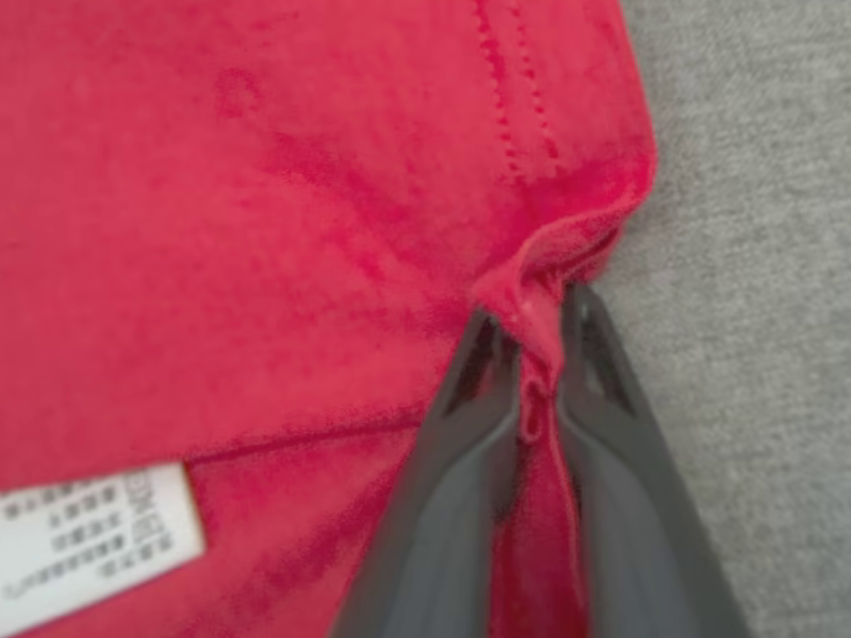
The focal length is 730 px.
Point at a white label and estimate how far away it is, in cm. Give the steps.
Pixel: (77, 545)
Opposite edges: (71, 482), (94, 603)
Size in the image = √((94 − 71)² + (603 − 482)²) = 123 px
True size ≈ 1.5 cm
Depth = focal length × true size ÷ size in the image = 730 × 1.5 ÷ 123 = 8.9 cm
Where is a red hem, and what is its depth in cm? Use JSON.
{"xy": [533, 324], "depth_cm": 8.7}
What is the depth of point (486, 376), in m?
0.087
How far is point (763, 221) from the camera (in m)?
0.095
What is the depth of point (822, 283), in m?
0.091
